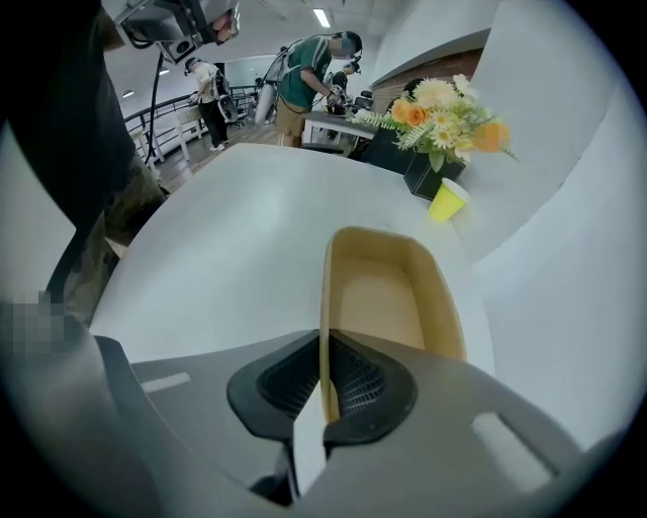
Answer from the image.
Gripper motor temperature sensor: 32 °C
(1) How far does the surface at (216,216) lie from the point of view of this shot (m)?
Solution: approximately 0.210 m
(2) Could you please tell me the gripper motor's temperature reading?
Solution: 32 °C
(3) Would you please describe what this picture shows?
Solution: A gripper holds the edge of a tan, open-topped container over a white table with a yellow cup and a flower arrangement, while several people stand in the room behind.
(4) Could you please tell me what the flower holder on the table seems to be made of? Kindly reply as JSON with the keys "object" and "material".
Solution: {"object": "flower holder", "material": "unclear, but it has a dark, smooth surface, possibly plastic"}
(5) What distance is there between the container @ (389,294) and the surface at (427,309) (m)?
Solution: approximately 0.045 m
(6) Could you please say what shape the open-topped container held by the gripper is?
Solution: Rectangular with rounded corners
(7) For this image, determine the depth of the container @ (389,294). [m]
Solution: approximately 0.153 m
